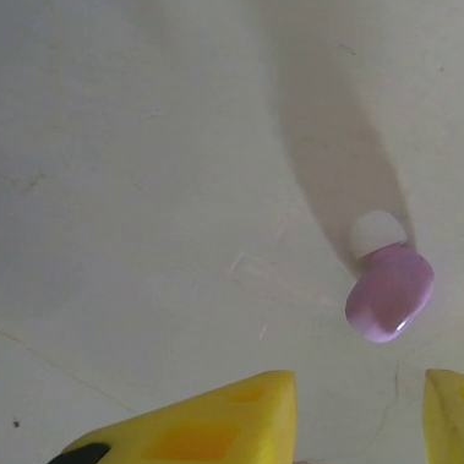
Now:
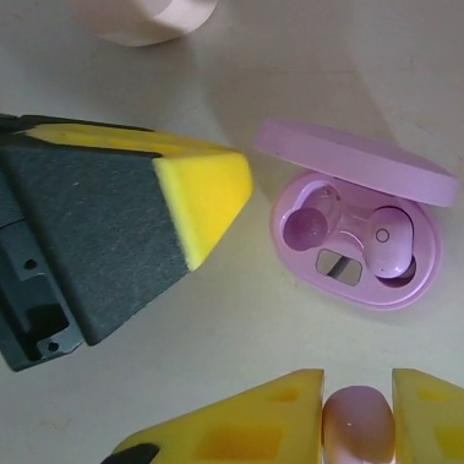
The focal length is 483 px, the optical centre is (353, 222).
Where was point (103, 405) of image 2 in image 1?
[102, 159]
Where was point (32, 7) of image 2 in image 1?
out of view
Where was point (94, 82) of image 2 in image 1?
out of view
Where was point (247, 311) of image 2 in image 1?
[439, 15]
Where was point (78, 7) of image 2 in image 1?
out of view
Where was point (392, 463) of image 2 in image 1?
moved
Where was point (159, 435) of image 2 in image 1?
on the gripper
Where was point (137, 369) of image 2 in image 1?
[180, 102]
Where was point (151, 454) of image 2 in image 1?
on the gripper
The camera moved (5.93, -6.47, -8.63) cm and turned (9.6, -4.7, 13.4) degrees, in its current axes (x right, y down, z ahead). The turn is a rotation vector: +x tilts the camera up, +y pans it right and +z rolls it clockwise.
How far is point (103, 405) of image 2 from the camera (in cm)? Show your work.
Match in image 1: (102, 159)
Lens distortion: small
With the camera's turn undone = (102, 159) rotated by (-9.6, 4.7, -13.4) degrees = (152, 294)
Disparity in y = 294 - 405 = -111 px
Pixels from centre = 294 - 222 = 72 px
Depth = (focal length * move down - pixels from centre * move ahead) / disparity = (483 * (-6.47) - 72 * (-8.63)) / (-111) = (-3125.01 - (-621.36)) / (-111) = -2503.65 / (-111) = 22.6 cm
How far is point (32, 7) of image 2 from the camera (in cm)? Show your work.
Match in image 1: out of view, so can't triangulate
Depth by eye: about 22.0 cm
